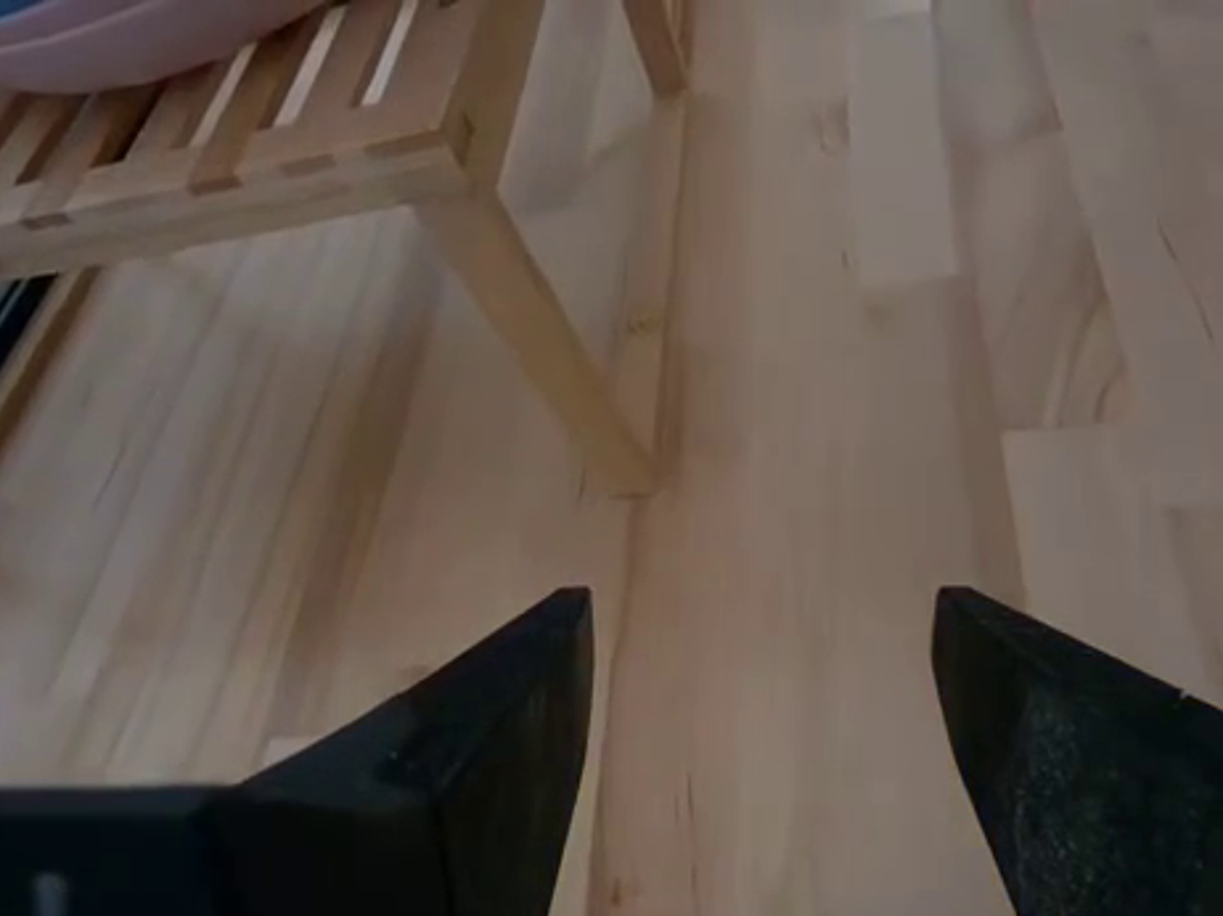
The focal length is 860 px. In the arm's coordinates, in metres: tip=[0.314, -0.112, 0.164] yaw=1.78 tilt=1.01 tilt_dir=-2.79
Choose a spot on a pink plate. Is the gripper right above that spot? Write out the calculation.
Pink plate: at (160, 38)
Spot straight below the gripper: (871, 904)
Error right in the picture: about -0.145 m
Error up in the picture: about 0.170 m
Picture right, in the arm's axes = (cos(yaw), sin(yaw)) = (cos(1.78), sin(1.78)) = (-0.208, 0.978)
Picture up, in the arm's axes = (-sin(yaw), cos(yaw)) = (-0.978, -0.208)
Move = error right * picture right + error up * picture up = -0.145 * (-0.208, 0.978) + 0.170 * (-0.978, -0.208) = (-0.136, -0.177) m
Goal = tip + move = (0.314, -0.112) + (-0.136, -0.177) = (0.178, -0.289) m
Distance to move = sqrt((-0.136)^2 + (-0.177)^2) = 0.223 m
Lined up (within 0.02 m)? 0.223 >= 0.02, so no
